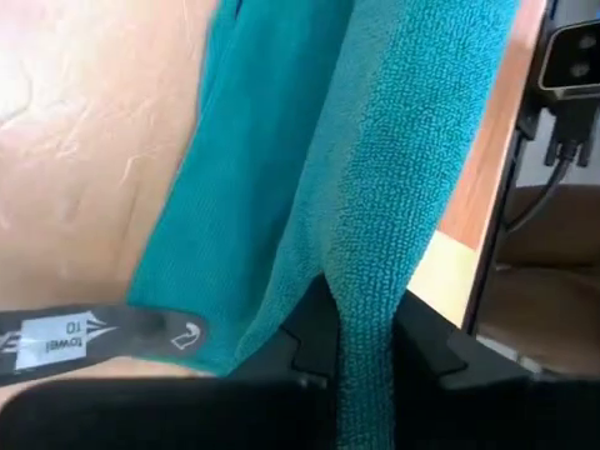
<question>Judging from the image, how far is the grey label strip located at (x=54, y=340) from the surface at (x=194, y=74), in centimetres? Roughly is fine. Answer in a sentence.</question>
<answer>The estimated distance from the surface at (x=194, y=74) to the grey label strip located at (x=54, y=340) is 9 cm.</answer>
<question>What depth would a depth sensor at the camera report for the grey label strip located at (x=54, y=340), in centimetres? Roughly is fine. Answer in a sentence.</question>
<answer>Looking through the camera, the grey label strip located at (x=54, y=340) is about 12 cm away.</answer>
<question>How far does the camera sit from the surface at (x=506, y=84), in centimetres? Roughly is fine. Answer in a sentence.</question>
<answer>The distance between the lens and the surface at (x=506, y=84) is 25 cm.</answer>
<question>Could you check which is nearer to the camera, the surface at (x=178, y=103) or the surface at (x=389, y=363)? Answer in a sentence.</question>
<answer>Between the surface at (x=178, y=103) and the surface at (x=389, y=363), the one closer to the camera is the surface at (x=389, y=363).</answer>
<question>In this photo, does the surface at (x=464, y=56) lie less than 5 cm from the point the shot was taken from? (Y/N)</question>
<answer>N</answer>
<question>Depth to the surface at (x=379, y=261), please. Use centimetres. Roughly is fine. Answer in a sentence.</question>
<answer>The depth of the surface at (x=379, y=261) is 9 cm.</answer>
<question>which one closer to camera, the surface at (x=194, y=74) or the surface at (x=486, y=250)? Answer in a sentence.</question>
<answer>When the surface at (x=194, y=74) and the surface at (x=486, y=250) are compared by distance to the camera, the closer is the surface at (x=194, y=74).</answer>
